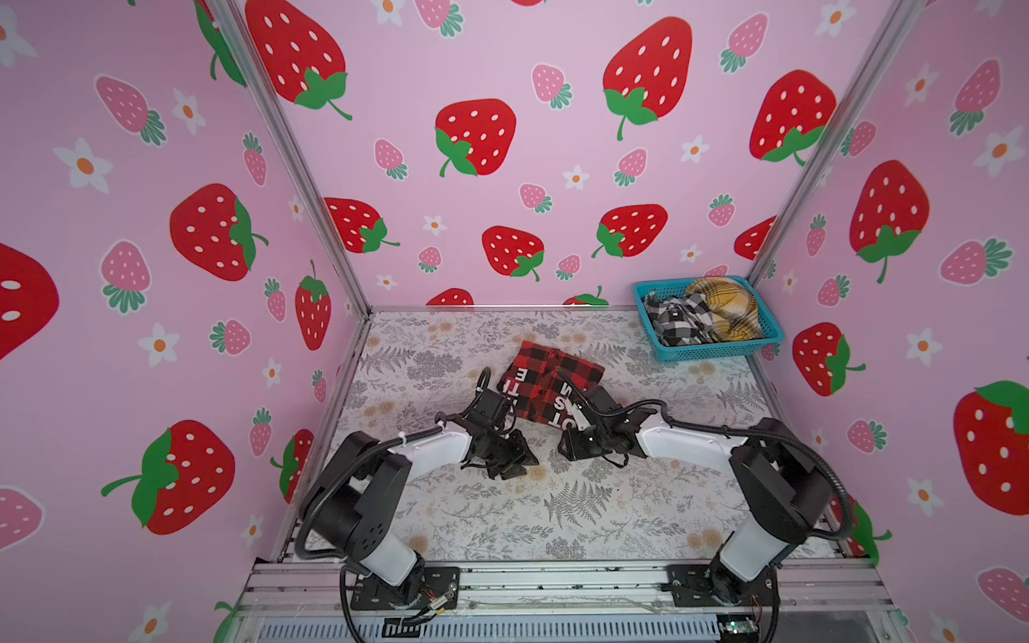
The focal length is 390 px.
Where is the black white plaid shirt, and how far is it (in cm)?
(685, 320), 107.2 cm
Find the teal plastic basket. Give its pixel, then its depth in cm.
(772, 334), 106.3 cm
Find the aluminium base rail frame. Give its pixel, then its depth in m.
(827, 601), 0.743 m
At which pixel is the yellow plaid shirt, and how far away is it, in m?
(732, 311), 1.084 m
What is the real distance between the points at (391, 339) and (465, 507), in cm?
55.3
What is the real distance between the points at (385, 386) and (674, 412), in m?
0.76
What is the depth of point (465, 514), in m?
0.85
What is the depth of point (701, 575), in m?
0.76
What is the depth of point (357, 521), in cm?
44.9
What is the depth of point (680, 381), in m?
1.06
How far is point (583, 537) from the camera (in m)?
0.82
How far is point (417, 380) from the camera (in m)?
1.07
